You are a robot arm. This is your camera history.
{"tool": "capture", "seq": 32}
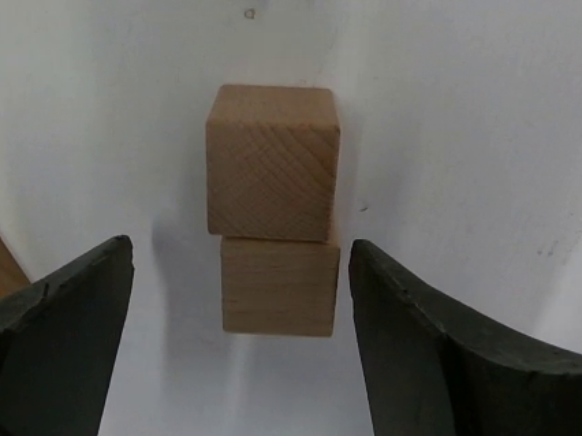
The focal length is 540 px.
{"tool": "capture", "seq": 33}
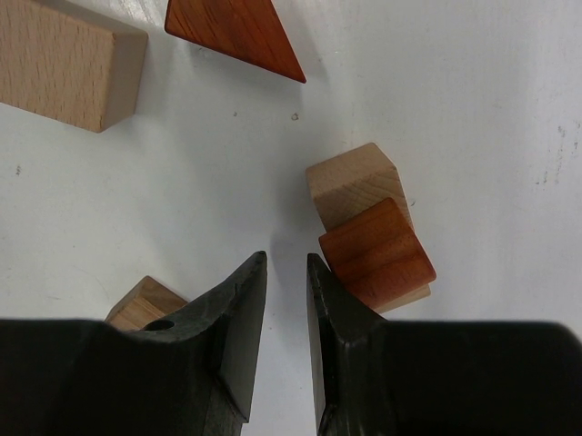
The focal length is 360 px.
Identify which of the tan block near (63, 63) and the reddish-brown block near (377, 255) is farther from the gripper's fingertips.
The tan block.
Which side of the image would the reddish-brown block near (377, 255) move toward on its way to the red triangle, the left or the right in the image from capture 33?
Left.
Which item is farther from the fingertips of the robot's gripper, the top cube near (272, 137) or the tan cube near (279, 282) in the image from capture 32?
The top cube.
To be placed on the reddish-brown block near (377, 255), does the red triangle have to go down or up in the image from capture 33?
Down.
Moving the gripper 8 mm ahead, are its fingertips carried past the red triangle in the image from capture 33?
Nope.
